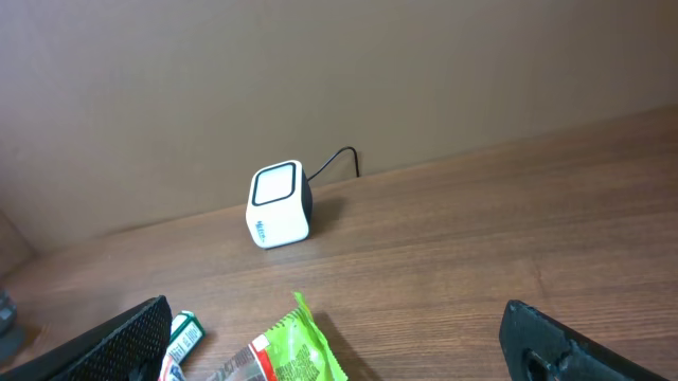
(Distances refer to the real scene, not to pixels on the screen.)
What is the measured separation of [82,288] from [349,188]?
1.677ft

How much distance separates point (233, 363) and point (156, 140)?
1.751 feet

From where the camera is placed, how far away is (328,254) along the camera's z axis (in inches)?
17.72

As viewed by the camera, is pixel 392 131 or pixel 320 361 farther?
pixel 392 131

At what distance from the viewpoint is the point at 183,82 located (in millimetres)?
609

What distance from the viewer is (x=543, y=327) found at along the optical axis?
0.076 metres

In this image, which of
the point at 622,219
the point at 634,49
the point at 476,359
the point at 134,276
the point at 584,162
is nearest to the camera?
the point at 476,359

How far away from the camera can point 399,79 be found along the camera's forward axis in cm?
54.5

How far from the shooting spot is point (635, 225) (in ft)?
1.067

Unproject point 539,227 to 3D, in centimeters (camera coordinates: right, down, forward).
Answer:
(21.9, 4.1, 36.8)

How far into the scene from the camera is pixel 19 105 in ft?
2.256

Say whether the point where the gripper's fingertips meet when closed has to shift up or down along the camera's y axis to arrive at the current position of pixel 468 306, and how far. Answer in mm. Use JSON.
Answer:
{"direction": "down", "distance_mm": 71}

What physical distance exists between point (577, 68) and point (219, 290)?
0.599 m

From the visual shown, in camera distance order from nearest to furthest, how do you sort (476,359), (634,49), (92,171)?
(476,359) → (634,49) → (92,171)

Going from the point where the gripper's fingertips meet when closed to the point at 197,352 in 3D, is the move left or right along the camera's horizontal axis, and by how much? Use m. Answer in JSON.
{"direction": "left", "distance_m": 0.149}

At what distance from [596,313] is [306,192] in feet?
1.238

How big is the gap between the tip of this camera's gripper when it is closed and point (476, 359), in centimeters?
22.2

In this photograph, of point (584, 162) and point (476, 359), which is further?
point (584, 162)

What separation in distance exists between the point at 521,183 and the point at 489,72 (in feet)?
0.604

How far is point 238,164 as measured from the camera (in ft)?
2.202

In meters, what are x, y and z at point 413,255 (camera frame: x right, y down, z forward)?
(0.089, 0.076, 0.393)

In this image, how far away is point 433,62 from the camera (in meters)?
0.525

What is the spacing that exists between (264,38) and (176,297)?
1.361 feet

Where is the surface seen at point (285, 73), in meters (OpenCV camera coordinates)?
(-0.084, -0.192, 0.571)

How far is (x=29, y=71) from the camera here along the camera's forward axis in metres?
0.648

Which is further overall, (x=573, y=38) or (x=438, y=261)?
(x=573, y=38)

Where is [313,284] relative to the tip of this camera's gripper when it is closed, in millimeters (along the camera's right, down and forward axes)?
(-27, 78, 313)
